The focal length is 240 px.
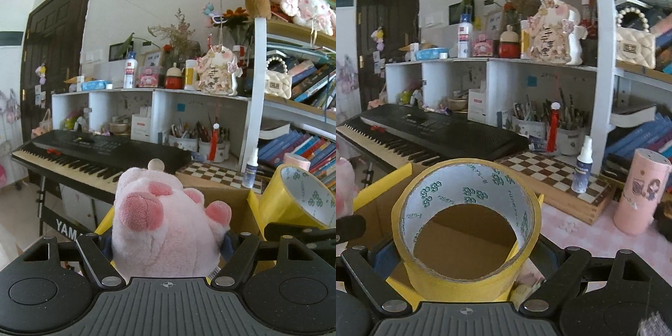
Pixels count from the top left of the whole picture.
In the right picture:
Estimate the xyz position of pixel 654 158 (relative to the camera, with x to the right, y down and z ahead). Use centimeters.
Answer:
(28.9, -2.1, 39.8)

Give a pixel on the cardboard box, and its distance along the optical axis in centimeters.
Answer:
(383, 209), 34.9 centimeters

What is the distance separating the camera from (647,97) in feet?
2.155

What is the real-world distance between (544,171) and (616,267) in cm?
50.6

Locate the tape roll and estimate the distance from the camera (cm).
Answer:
(467,222), 40.1 cm

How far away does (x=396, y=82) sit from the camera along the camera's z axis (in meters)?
1.248

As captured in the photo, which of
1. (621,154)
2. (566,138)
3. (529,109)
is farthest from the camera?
(529,109)

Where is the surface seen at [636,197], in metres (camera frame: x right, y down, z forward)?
(0.260, 0.053, 0.415)

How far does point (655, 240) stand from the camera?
1.397ft

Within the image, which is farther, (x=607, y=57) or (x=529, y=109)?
(x=529, y=109)

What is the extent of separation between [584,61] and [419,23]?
3.820ft

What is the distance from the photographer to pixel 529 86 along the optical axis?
3.135 ft

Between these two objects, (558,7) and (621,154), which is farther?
(621,154)

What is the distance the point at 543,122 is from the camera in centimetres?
81.9

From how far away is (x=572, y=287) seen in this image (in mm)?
67

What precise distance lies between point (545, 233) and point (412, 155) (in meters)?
0.465

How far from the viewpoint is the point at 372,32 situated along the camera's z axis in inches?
64.83

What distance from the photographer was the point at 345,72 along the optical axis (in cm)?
186.3

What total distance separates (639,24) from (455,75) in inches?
35.85
